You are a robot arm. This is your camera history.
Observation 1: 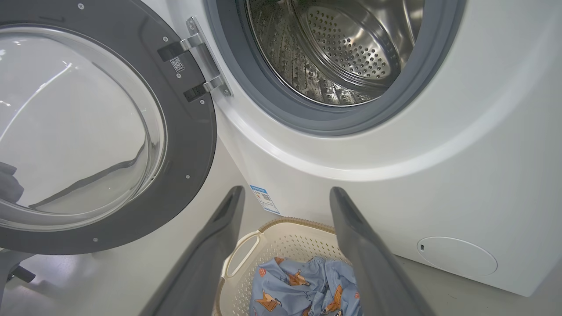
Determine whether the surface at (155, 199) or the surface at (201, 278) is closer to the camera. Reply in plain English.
the surface at (201, 278)
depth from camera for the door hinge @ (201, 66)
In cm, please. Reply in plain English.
That's 40.1 cm.
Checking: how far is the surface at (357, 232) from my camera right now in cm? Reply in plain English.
Maybe 7.7 cm.
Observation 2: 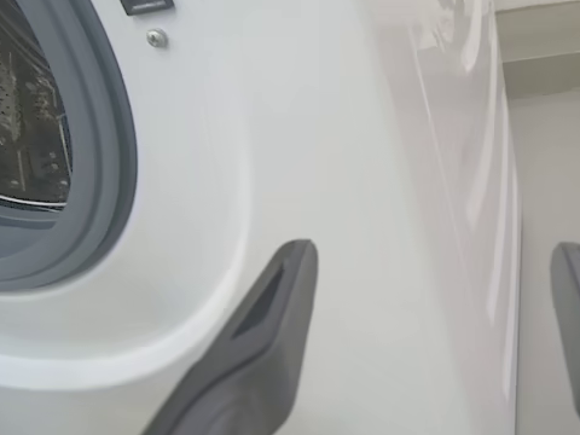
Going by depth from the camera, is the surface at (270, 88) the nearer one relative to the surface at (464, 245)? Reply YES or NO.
YES.
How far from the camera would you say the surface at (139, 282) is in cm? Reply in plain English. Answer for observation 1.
68.7 cm.
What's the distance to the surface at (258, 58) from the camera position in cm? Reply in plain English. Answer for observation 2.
Its depth is about 24.5 cm.
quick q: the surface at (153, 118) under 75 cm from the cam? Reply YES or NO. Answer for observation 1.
YES.
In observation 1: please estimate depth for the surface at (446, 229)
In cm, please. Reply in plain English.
About 31.8 cm from the camera.
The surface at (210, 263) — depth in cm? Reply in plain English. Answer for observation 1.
The surface at (210, 263) sits about 7.0 cm away.
